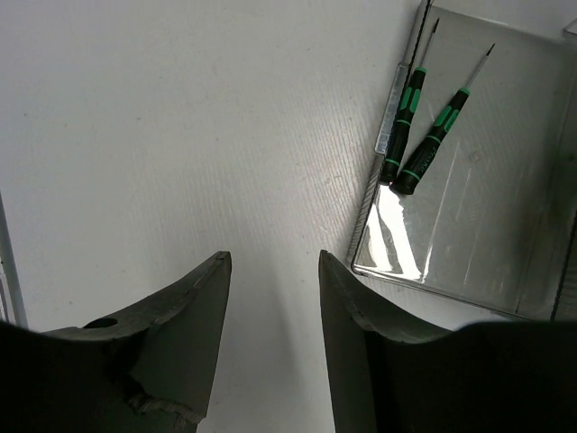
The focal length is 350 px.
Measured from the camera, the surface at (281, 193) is 297 millimeters away.
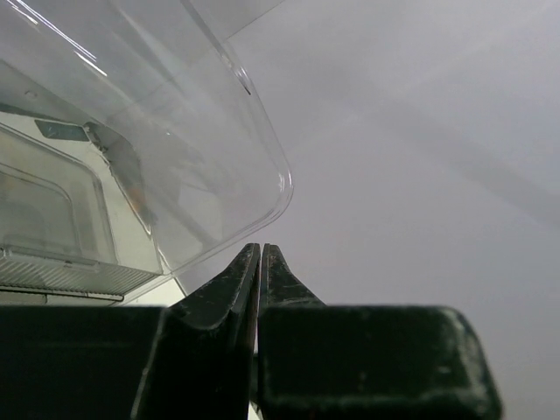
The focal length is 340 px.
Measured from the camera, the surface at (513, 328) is 561 millimeters away.
